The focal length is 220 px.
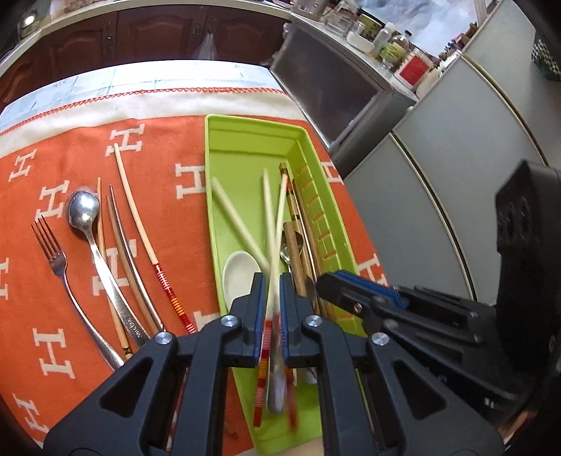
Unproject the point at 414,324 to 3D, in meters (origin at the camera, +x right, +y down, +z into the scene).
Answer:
(0.063, 0.047, 0.074)

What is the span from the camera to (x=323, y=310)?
187 millimetres

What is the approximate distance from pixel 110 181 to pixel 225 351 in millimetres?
203

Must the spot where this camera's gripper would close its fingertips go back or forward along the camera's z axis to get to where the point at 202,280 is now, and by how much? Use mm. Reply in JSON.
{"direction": "forward", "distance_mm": 40}

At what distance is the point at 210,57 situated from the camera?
698mm

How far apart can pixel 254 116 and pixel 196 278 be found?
0.236 metres

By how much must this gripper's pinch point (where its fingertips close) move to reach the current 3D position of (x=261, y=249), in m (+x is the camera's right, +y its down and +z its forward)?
(-0.012, -0.008, 0.071)

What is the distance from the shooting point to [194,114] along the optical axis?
25.2cm

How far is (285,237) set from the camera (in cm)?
20.8

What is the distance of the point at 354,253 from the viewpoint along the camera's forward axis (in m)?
0.243

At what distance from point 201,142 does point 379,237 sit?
57.6cm

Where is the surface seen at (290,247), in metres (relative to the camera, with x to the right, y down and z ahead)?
(0.015, 0.025, 0.201)

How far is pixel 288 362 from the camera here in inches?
2.62

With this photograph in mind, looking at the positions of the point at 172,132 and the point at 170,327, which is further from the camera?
the point at 172,132

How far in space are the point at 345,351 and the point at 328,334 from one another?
1.0 cm

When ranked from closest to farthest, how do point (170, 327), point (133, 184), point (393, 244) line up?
point (170, 327) → point (133, 184) → point (393, 244)

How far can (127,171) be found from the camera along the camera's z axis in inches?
7.24

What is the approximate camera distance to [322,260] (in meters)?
0.209

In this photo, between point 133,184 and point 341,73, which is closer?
point 133,184

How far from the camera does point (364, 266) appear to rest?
0.786 feet

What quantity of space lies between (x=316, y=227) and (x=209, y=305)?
12.8 centimetres

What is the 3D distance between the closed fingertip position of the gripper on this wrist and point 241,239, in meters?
0.077

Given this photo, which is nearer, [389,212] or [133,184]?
[133,184]

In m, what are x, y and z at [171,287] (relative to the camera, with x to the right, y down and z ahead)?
(-0.084, 0.055, 0.158)

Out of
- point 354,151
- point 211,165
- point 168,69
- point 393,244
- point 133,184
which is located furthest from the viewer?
point 354,151

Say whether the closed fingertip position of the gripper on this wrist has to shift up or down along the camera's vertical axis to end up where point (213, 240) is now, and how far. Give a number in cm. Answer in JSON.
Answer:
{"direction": "up", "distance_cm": 2.2}

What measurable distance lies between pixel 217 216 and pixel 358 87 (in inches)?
24.27
